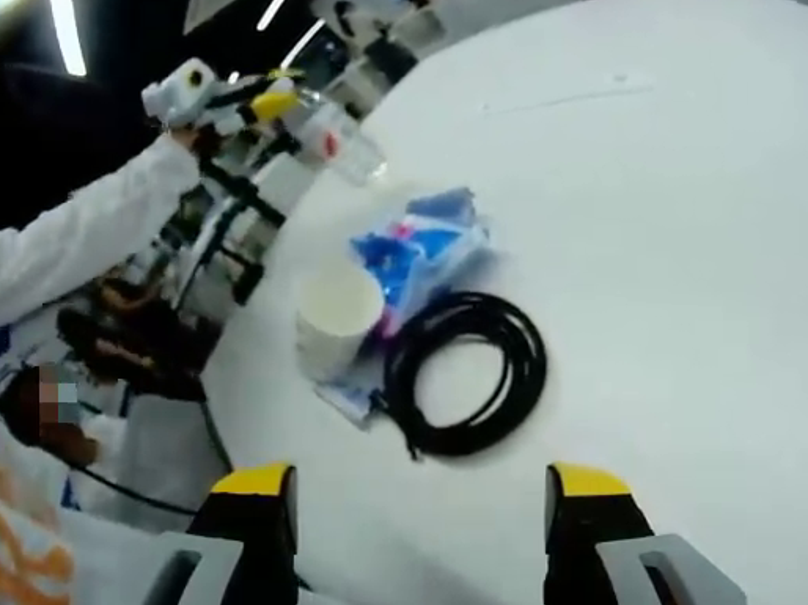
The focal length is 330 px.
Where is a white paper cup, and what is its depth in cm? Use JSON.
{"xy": [340, 300], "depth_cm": 22.7}
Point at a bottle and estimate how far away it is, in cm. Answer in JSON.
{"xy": [329, 132], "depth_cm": 33.5}
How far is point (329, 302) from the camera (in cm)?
22.3
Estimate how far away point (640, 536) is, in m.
0.05
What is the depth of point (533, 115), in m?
0.32
